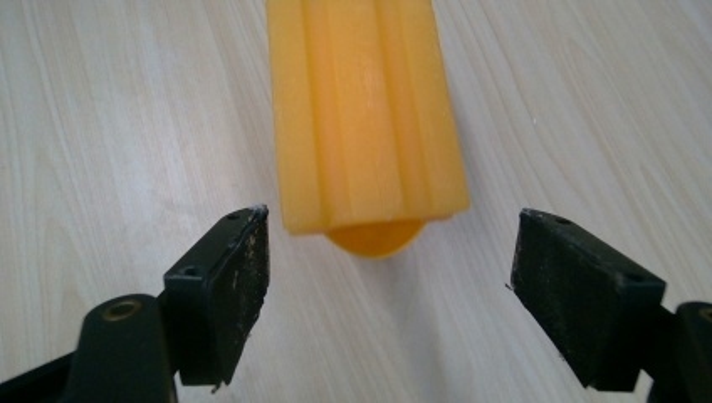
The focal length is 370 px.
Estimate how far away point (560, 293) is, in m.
0.081
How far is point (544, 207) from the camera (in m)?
0.231
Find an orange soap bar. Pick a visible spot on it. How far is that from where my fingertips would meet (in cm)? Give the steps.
Where the fingertips would meet: pixel (384, 222), depth ≈ 11.2 cm
Orange soap bar: pixel (371, 172), depth ≈ 13.7 cm
Ahead = object depth - fingertip depth = 13.7 - 11.2 = 2.5 cm
Right of the fingertips ≈ -0.3 cm
Down from the fingertips ≈ -1.7 cm
Distance = √(ahead² + right² + down²) = √(2.5² + (-0.3)² + (-1.7)²) = 3.0 cm
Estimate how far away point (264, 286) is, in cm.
9.6
